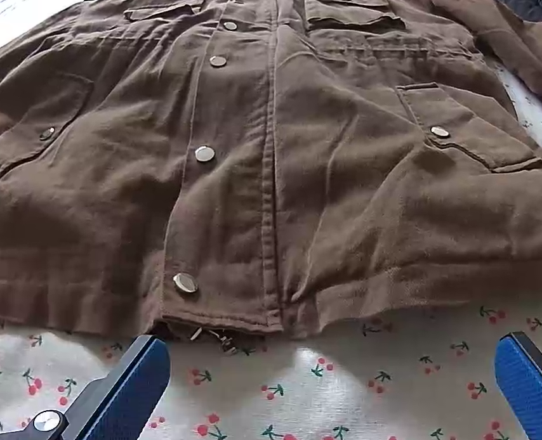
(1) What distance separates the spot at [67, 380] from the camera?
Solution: Approximately 19.8 centimeters.
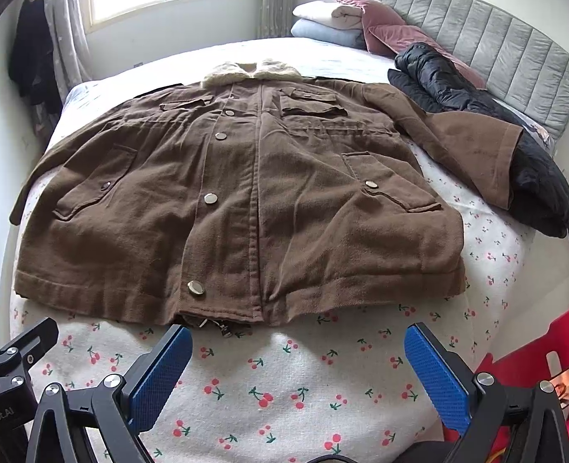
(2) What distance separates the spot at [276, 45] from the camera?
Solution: Approximately 113.5 centimeters.
